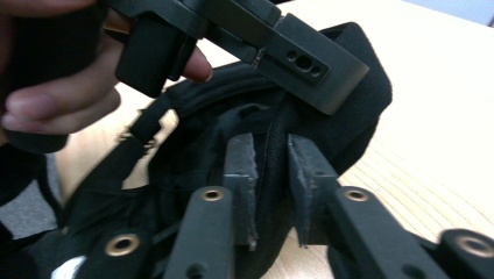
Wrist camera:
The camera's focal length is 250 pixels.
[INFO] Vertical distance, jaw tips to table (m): 0.085
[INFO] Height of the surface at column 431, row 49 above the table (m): 0.000
